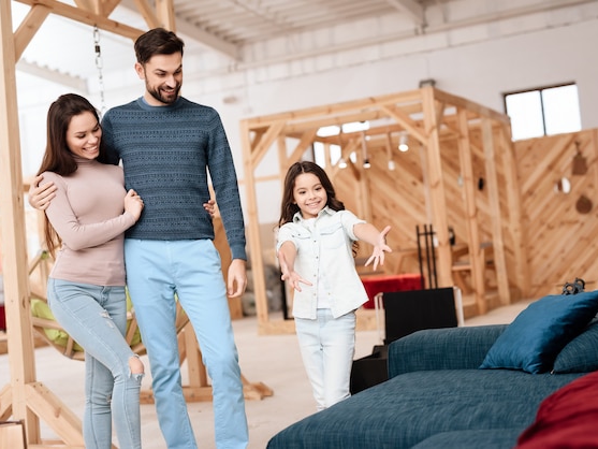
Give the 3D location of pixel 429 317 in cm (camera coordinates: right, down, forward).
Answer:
(81, 57, 520)

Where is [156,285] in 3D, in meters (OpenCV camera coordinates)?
(-0.52, 0.22, 3.06)

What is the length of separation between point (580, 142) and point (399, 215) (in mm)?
2825

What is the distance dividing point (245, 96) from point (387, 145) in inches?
126

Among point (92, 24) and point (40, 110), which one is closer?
point (92, 24)

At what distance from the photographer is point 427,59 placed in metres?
12.5

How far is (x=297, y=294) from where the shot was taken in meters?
3.46

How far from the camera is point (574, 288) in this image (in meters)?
3.39

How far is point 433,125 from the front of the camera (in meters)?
8.75

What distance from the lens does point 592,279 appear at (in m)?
10.9

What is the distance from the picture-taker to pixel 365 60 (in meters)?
13.0

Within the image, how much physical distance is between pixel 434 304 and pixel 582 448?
3889mm

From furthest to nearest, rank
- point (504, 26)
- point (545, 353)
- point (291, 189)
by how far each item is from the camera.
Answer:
point (504, 26) > point (291, 189) > point (545, 353)

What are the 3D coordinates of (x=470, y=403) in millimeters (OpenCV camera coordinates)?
(523, 545, 2560)

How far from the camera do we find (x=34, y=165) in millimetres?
15383

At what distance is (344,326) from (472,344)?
52cm

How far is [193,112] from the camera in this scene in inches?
125

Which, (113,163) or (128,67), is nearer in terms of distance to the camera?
(113,163)

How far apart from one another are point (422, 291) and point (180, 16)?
8.35m

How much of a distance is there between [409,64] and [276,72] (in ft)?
7.61

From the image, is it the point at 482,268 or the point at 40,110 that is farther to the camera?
the point at 40,110

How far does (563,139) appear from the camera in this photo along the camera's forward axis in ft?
35.9

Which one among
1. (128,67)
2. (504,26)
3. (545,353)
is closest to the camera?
(545,353)
